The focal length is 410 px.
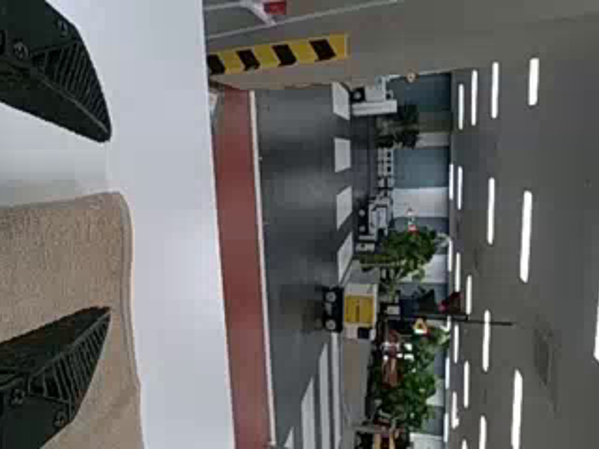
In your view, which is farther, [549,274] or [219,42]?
[549,274]

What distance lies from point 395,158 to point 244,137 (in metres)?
11.307

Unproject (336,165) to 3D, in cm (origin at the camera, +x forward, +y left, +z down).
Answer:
(663.9, -57.3, -95.5)

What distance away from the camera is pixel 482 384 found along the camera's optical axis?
8490 mm

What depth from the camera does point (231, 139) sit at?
2662 millimetres

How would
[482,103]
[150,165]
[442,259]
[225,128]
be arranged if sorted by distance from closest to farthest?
1. [150,165]
2. [225,128]
3. [482,103]
4. [442,259]

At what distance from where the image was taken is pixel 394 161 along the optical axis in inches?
533.72

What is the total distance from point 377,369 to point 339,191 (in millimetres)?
6259

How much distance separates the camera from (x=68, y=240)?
0.292 m

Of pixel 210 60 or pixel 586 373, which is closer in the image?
pixel 210 60

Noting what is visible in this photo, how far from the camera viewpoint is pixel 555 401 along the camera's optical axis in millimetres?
4814

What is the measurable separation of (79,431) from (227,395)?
0.308 metres

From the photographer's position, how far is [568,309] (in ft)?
14.725

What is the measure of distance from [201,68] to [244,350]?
8.711 feet

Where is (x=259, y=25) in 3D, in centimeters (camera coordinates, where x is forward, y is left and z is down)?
(191.2, 19.4, -95.2)

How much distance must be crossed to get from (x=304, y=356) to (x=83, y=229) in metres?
4.531

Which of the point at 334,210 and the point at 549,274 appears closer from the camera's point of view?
the point at 549,274

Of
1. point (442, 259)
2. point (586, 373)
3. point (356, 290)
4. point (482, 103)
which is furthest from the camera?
point (442, 259)

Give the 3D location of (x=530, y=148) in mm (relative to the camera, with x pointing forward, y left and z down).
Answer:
(5762, -3114, -1031)

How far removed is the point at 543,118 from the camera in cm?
522.2

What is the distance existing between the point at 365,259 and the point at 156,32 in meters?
8.477

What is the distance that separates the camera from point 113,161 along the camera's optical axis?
342 millimetres

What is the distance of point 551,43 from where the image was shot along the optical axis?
6.749 ft
